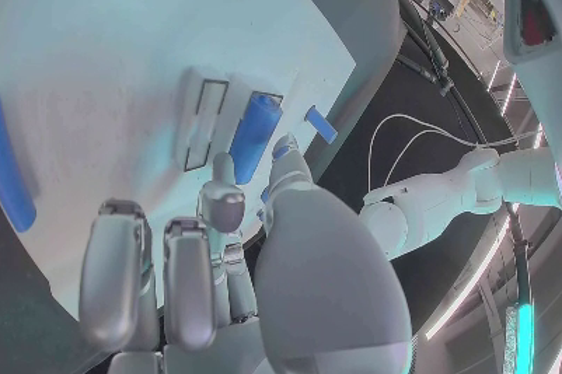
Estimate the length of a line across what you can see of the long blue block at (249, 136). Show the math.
Physical size ≈ 2.4 cm
Edges: (237, 131), (266, 144)
Size in pixels = √((266 − 237)² + (144 − 131)²) = 32 px
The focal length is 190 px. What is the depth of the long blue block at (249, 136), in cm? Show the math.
Depth = focal length × physical size / size in pixels = 190 × 2.4 / 32 = 14.2 cm
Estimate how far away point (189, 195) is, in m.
0.167
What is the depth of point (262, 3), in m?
0.091
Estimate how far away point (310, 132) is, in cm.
29.6
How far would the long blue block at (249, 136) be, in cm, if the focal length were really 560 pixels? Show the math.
Depth = focal length × physical size / size in pixels = 560 × 2.4 / 32 = 42.0 cm
